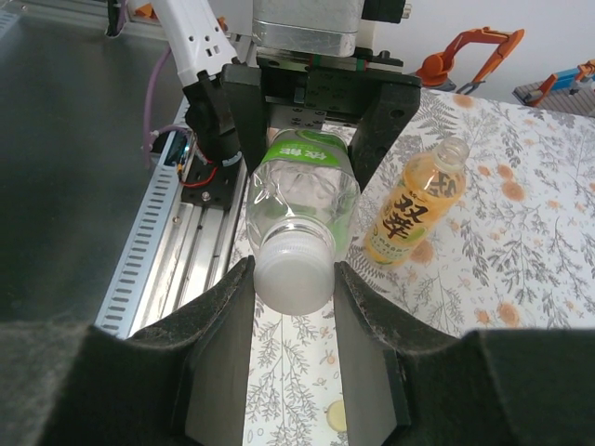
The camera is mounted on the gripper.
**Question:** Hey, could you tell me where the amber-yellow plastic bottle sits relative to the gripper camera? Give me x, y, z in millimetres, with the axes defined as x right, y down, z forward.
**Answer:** (118, -12, 369)

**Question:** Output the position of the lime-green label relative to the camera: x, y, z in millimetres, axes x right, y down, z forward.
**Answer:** (3, -36, 192)

